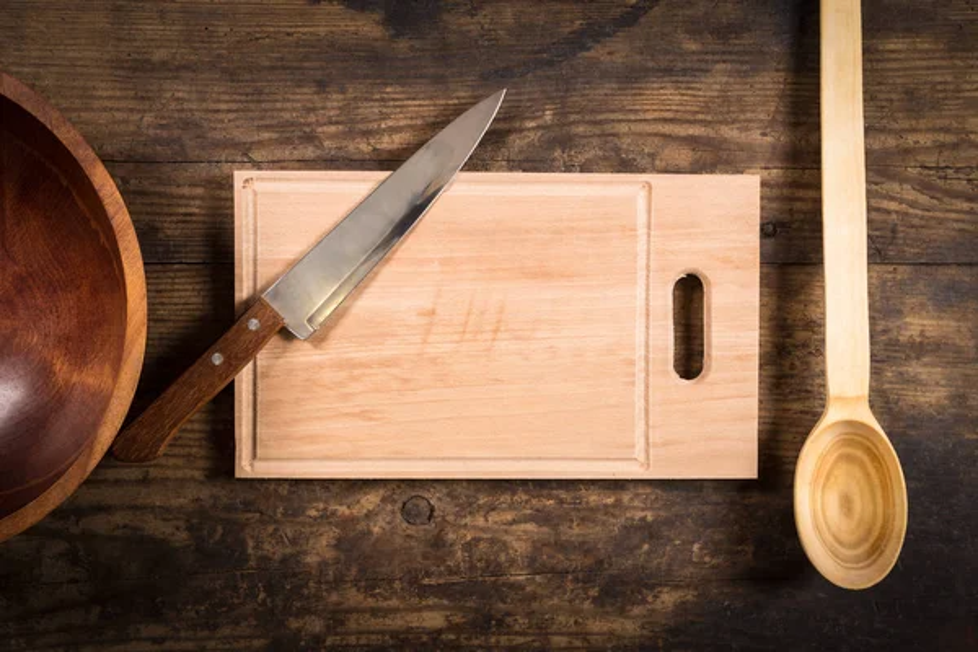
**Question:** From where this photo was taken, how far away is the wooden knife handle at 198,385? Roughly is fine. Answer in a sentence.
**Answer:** The depth at the wooden knife handle at 198,385 is 568 mm.

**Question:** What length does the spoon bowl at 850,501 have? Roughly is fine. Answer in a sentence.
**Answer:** Measured end to end, the spoon bowl at 850,501 is approximately 102 mm.

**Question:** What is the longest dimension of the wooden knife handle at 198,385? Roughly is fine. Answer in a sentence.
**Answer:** In the real world, the longest dimension of the wooden knife handle at 198,385 is about 122 mm.

